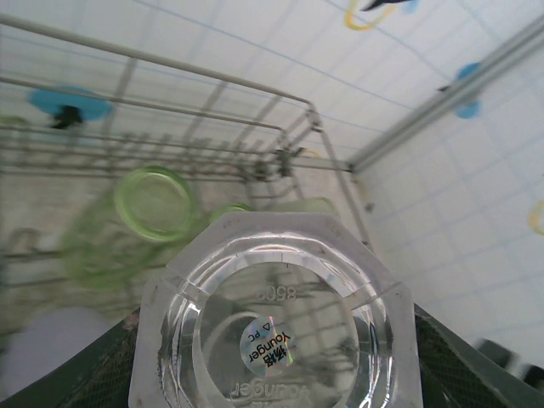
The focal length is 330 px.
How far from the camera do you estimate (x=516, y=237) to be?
606mm

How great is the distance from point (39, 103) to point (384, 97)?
553 millimetres

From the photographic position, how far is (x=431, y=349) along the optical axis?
7.1 cm

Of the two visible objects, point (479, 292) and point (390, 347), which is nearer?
point (390, 347)

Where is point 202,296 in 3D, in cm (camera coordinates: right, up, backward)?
(-2.0, -2.6, -9.5)

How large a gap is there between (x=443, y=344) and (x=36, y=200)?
0.425 meters

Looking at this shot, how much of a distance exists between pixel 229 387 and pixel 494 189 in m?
0.702

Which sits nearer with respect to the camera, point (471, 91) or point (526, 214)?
point (526, 214)

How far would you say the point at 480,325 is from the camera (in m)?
0.648

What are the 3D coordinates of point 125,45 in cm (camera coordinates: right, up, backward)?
(-16.3, 17.9, -37.0)

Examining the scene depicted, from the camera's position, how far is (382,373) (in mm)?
76

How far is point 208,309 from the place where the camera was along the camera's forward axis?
0.096 meters

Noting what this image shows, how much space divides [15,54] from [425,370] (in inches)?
17.48

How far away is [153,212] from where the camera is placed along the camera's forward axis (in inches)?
9.73

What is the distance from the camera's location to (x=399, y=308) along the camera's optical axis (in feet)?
0.252

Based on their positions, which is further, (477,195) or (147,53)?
(477,195)

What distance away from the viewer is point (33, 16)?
313 millimetres
